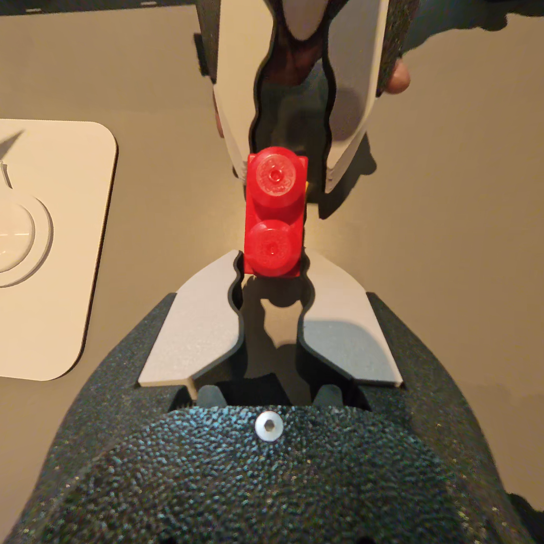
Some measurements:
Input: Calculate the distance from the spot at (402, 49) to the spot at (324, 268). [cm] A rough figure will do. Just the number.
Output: 24
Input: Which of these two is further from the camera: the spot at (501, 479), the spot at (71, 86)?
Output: spot at (71, 86)
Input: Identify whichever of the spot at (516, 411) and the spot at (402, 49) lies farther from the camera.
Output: spot at (402, 49)
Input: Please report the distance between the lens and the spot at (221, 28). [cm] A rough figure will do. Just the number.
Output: 11
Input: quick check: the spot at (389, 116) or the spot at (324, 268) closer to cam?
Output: spot at (324, 268)
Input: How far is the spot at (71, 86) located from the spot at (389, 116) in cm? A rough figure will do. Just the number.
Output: 30
